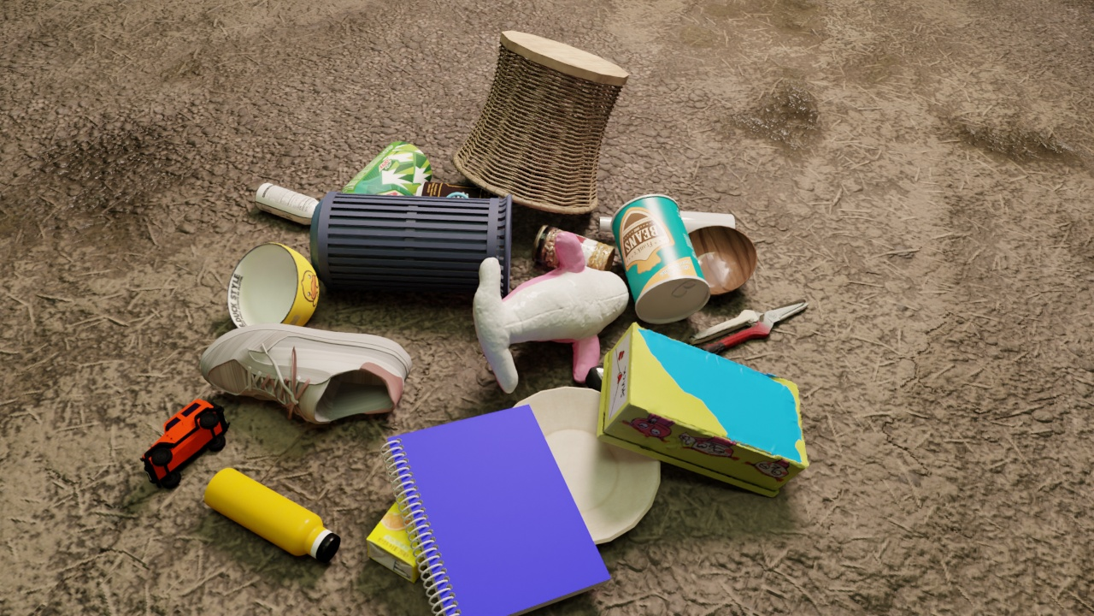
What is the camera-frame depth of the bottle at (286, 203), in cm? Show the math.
Opposite edges: (255, 193), (313, 213)
Actual size across the line of sight: about 8.9 cm
Apparent size = sqrt((313 - 255)^2 + (213 - 193)^2) = 61 px
Focal length: about 780 px
Depth = focal length * actual size / apparent size = 780 * 8.9 / 61 = 113.8 cm
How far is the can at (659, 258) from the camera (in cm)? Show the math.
Opposite edges: (637, 197), (679, 320)
Actual size across the line of sight: about 17.5 cm
Apparent size = sqrt((679 - 637)^2 + (320 - 197)^2) = 130 px
Depth = focal length * actual size / apparent size = 780 * 17.5 / 130 = 105.0 cm
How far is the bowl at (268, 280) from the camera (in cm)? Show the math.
Opposite edges: (227, 288), (320, 288)
Actual size across the line of sight: about 11.5 cm
Apparent size = 320 - 227 = 93 px
Depth = focal length * actual size / apparent size = 780 * 11.5 / 93 = 96.5 cm
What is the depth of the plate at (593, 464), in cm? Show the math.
Opposite edges: (551, 388), (632, 528)
Actual size across the line of sight: about 17.7 cm
Apparent size = sqrt((632 - 551)^2 + (528 - 388)^2) = 162 px
Depth = focal length * actual size / apparent size = 780 * 17.7 / 162 = 85.2 cm
